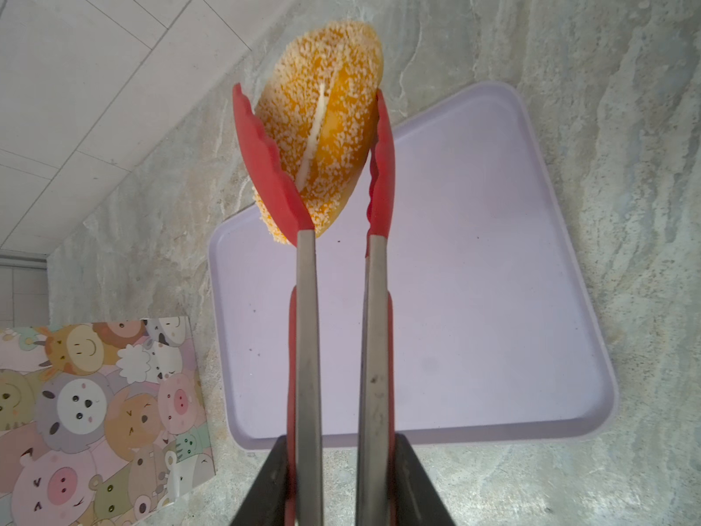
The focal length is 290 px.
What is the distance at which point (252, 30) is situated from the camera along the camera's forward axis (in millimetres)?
430

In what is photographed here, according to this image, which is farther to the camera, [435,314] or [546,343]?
[435,314]

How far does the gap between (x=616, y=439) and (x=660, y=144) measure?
19.1 cm

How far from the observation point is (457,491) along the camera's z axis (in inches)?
9.42

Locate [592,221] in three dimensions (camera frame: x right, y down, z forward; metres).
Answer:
(0.177, -0.028, 0.225)

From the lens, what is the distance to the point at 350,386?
290 millimetres

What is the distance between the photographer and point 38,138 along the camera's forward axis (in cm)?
46.5

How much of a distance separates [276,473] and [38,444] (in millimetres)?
329

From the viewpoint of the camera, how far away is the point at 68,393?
27.5 centimetres

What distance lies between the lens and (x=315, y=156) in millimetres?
141

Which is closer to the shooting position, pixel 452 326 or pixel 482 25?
pixel 452 326

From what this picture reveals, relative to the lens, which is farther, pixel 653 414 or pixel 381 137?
pixel 653 414

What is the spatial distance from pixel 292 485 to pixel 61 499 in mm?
332

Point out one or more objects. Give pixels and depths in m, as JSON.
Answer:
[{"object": "seeded bun", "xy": [331, 114], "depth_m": 0.140}]

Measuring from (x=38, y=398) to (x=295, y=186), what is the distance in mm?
330

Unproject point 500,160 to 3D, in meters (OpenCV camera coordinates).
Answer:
(0.124, -0.078, 0.255)

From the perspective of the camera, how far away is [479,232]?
254mm

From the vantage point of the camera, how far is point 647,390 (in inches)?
7.81
